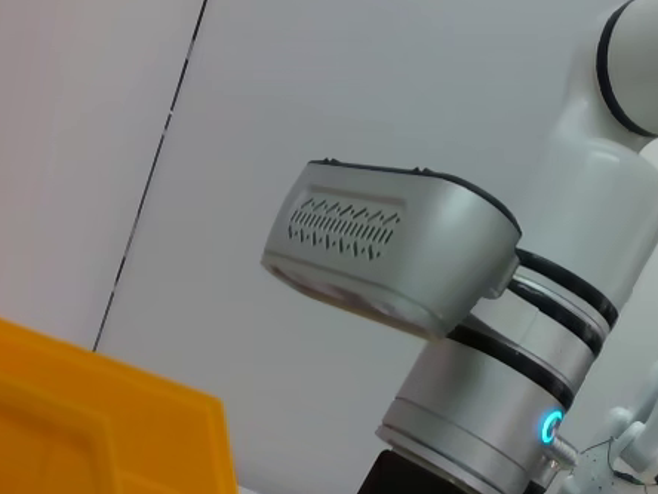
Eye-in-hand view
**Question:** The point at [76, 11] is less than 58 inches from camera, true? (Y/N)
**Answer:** Y

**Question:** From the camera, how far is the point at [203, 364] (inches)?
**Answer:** 34.3

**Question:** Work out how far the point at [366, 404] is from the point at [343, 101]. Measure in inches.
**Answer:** 11.3

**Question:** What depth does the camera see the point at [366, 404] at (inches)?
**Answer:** 32.9

